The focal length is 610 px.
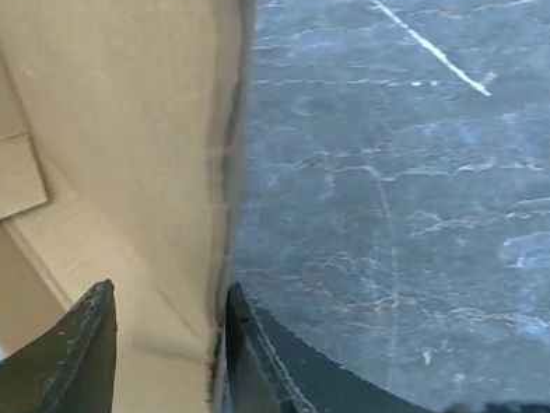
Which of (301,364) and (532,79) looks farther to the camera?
(532,79)

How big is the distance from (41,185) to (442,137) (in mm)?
161

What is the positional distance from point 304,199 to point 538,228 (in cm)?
8.3

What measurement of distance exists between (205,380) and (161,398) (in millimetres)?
16

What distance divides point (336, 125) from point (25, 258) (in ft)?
0.448

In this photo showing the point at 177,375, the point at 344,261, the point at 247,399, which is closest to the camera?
the point at 247,399

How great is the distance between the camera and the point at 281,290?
0.737 ft

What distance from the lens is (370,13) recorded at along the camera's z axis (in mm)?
278

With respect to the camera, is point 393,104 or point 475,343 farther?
point 393,104

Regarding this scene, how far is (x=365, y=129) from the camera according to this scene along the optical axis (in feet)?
0.831

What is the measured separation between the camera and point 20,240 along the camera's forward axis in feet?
0.756

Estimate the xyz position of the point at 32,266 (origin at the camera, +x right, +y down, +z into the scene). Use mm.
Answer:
(-95, 24, 226)

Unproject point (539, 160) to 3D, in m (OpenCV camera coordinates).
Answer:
(0.097, -0.017, 0.246)

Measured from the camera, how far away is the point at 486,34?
0.272 meters

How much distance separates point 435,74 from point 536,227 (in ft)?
0.242

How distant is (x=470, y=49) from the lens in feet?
0.880

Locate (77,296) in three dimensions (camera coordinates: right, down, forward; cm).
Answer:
(-7.5, 3.4, 22.0)

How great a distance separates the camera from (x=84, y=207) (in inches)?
9.27

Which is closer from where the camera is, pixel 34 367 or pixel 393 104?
pixel 34 367

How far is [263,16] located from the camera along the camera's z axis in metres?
0.280

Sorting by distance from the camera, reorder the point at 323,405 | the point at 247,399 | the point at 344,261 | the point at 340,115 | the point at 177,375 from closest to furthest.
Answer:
the point at 323,405 → the point at 247,399 → the point at 177,375 → the point at 344,261 → the point at 340,115

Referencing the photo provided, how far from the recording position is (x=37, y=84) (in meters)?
0.198
